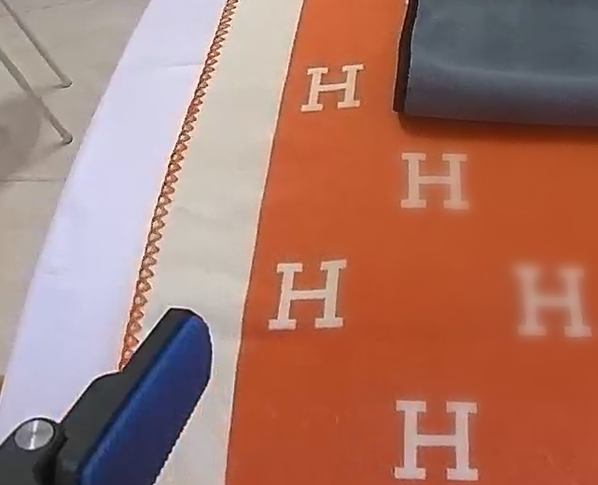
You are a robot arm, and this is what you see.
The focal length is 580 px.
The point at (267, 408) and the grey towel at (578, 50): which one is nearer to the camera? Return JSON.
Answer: {"estimate": "point at (267, 408)"}
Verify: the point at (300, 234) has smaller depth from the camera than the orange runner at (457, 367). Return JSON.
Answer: {"estimate": false}
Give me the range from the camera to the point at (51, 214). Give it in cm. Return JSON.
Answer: {"estimate_cm": 145.4}
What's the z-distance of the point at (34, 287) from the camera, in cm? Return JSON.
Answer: {"estimate_cm": 40.5}
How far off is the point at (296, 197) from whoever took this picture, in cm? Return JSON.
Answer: {"estimate_cm": 39.7}
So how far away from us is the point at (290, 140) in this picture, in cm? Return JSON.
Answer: {"estimate_cm": 42.1}
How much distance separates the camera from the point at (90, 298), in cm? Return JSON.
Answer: {"estimate_cm": 39.0}
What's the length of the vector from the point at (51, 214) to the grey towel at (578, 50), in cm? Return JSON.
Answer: {"estimate_cm": 138.7}
